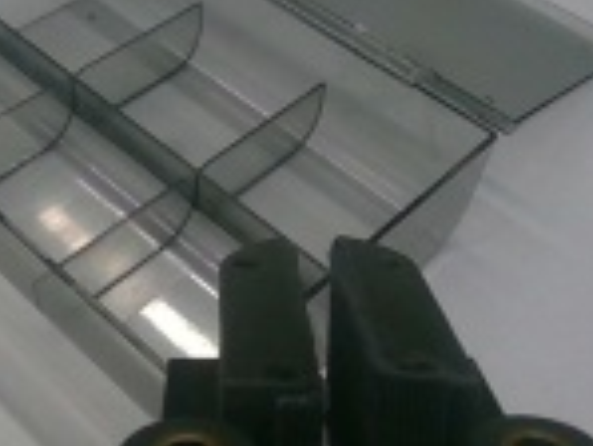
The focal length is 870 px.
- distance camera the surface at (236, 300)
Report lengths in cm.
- About 9.0 cm.
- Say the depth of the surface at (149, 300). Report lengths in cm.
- About 25.4 cm.
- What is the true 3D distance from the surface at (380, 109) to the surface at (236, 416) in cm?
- About 21.4 cm.
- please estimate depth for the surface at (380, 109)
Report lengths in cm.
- About 28.1 cm.
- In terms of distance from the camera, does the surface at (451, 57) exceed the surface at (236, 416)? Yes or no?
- Yes.
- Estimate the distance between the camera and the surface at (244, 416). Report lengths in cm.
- About 7.6 cm.
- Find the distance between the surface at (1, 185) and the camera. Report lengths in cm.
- About 27.6 cm.
